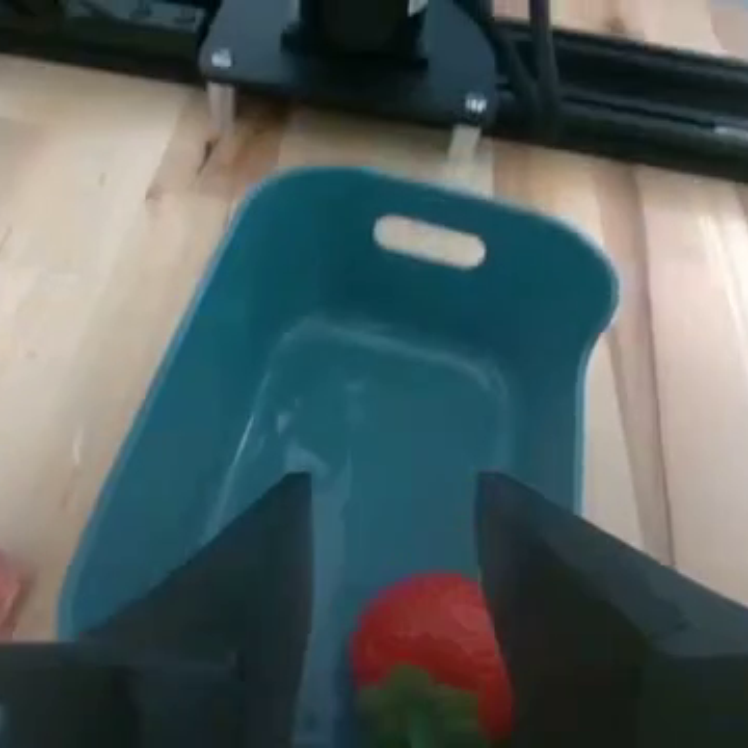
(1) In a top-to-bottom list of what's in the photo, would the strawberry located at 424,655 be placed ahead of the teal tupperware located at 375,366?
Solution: no
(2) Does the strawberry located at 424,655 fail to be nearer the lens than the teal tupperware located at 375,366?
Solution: no
